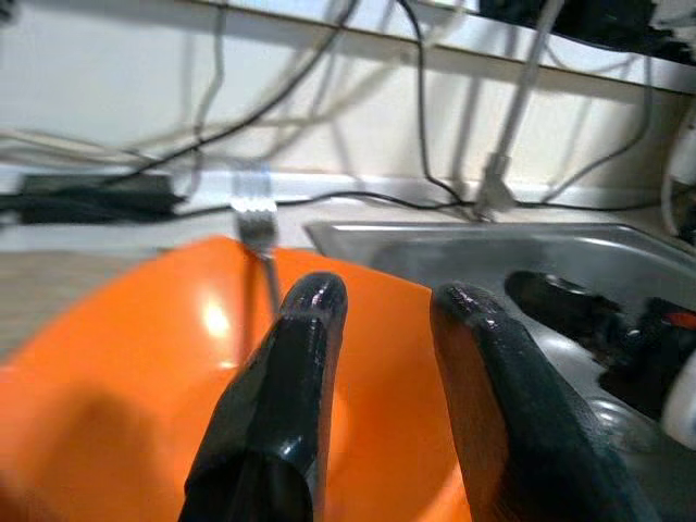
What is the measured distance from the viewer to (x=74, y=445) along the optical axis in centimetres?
16.1

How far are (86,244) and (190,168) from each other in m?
0.136

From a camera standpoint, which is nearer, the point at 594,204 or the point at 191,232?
the point at 191,232

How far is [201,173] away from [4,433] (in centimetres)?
38.8

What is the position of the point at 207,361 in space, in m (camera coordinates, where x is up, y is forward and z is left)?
(-0.056, 0.248, 0.082)

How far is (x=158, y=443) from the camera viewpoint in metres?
0.202

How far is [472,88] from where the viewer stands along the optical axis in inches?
22.65

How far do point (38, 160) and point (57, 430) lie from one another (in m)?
0.364

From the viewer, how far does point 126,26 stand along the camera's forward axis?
0.404 m

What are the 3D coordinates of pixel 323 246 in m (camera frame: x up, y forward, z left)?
(0.016, 0.450, 0.030)

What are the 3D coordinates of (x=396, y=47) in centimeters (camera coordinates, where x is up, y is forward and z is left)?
(25.1, 50.8, -5.1)

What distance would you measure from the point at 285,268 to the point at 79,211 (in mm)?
247

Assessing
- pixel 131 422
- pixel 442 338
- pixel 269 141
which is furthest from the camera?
pixel 269 141

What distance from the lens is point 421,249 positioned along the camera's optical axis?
0.532 metres

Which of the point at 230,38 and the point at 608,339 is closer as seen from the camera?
the point at 608,339

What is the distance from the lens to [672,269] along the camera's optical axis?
0.597 m

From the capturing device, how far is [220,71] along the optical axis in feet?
1.463

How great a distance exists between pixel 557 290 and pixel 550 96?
45.9cm

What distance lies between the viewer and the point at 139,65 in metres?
0.421

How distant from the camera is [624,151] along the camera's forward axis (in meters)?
0.725

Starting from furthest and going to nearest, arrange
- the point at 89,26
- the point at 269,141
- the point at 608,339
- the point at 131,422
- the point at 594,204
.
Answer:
the point at 594,204 → the point at 269,141 → the point at 89,26 → the point at 608,339 → the point at 131,422

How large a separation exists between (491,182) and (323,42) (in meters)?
0.259

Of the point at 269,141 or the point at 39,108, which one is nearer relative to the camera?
the point at 39,108
